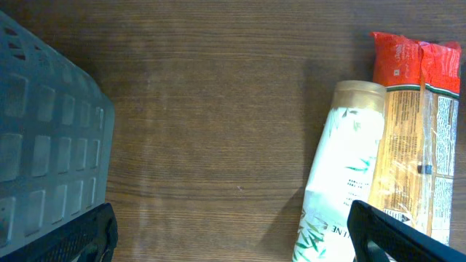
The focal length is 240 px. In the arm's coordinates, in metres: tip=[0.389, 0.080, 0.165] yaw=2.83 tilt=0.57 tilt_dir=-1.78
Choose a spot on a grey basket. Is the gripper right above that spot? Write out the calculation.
Grey basket: pixel (57, 112)
Where the gripper would land: (242, 178)
Gap right in the image ≈ -0.131 m
Gap up in the image ≈ 0.054 m
Image right, in the arm's axes = (cos(yaw), sin(yaw)) = (cos(2.83), sin(2.83)) = (-0.952, 0.307)
Image up, in the arm's axes = (-sin(yaw), cos(yaw)) = (-0.307, -0.952)
Move = gap right * image right + gap up * image up = -0.131 * (-0.952, 0.307) + 0.054 * (-0.307, -0.952) = (0.108, -0.092) m
Target = tip + move = (0.389, 0.080) + (0.108, -0.092) = (0.497, -0.012) m
Distance to move = sqrt(0.108^2 + (-0.092)^2) = 0.142 m
Lined up (within 0.02 m)? 0.142 >= 0.02, so no
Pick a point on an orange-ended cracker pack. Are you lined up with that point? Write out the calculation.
Orange-ended cracker pack: pixel (416, 68)
Where the gripper would land: (242, 178)
Gap right in the image ≈ 0.170 m
Gap up in the image ≈ 0.111 m
Image right, in the arm's axes = (cos(yaw), sin(yaw)) = (cos(2.83), sin(2.83)) = (-0.952, 0.307)
Image up, in the arm's axes = (-sin(yaw), cos(yaw)) = (-0.307, -0.952)
Move = gap right * image right + gap up * image up = 0.170 * (-0.952, 0.307) + 0.111 * (-0.307, -0.952) = (-0.196, -0.053) m
Target = tip + move = (0.389, 0.080) + (-0.196, -0.053) = (0.193, 0.027) m
Distance to move = sqrt((-0.196)^2 + (-0.053)^2) = 0.203 m
Lined up (within 0.02 m)? 0.203 >= 0.02, so no
